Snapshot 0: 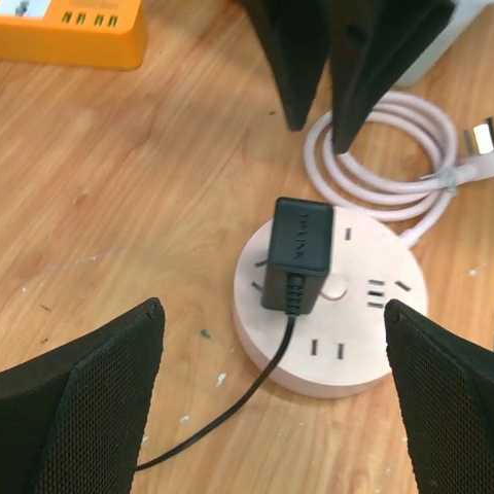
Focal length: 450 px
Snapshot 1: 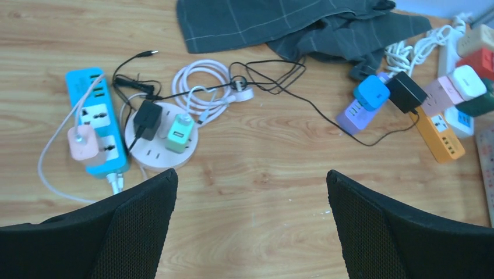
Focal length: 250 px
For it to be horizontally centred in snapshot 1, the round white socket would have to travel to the right.
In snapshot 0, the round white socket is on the right.
